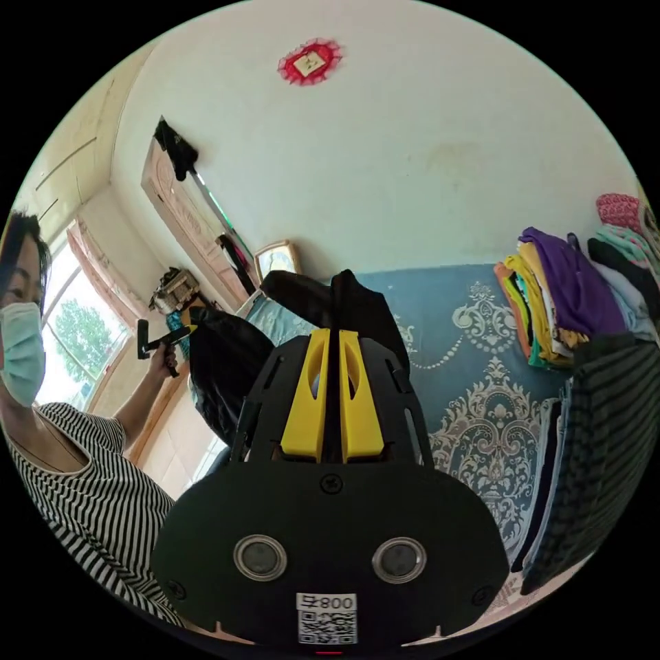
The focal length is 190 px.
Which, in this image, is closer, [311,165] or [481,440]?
[481,440]

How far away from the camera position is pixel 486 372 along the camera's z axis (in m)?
0.369

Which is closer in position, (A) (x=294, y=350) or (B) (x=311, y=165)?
(A) (x=294, y=350)

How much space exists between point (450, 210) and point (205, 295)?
238.0 centimetres

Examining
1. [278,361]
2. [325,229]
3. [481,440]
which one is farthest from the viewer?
[325,229]

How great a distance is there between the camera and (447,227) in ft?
1.830

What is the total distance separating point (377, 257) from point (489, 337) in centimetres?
56.2

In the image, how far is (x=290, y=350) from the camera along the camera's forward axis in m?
0.098

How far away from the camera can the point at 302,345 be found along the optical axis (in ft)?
0.335

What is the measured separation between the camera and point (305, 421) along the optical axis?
6.7cm

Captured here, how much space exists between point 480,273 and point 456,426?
1.816 ft

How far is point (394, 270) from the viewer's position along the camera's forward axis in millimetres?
789

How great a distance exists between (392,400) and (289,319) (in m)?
0.878

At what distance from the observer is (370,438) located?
2.44 inches

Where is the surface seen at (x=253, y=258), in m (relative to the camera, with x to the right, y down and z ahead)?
(-0.525, -0.508, 1.147)

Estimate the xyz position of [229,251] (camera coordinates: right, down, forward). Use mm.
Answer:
(-667, -544, 1064)

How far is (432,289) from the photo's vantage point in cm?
62.4

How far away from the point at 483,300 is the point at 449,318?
0.141 metres

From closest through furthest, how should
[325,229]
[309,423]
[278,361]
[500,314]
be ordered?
[309,423], [278,361], [500,314], [325,229]

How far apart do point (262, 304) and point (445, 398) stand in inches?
43.29

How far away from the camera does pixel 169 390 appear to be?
239.4 cm

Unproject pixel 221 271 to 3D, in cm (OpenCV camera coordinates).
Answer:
(-102.4, -59.5, 154.2)

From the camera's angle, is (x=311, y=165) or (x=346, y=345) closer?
(x=346, y=345)
